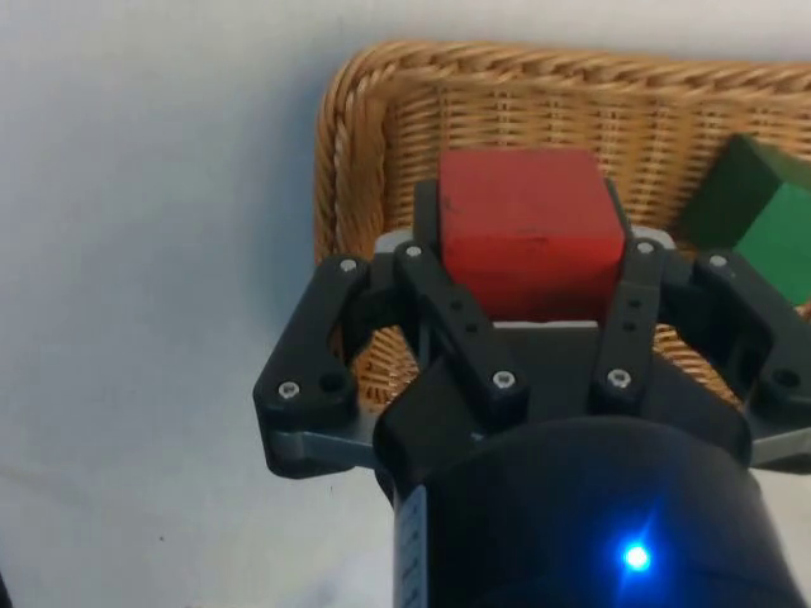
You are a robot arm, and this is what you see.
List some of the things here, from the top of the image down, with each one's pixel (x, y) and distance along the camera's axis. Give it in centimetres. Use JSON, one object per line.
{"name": "wicker basket", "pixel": [654, 127], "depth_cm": 35.7}
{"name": "green block", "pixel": [754, 200], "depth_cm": 32.6}

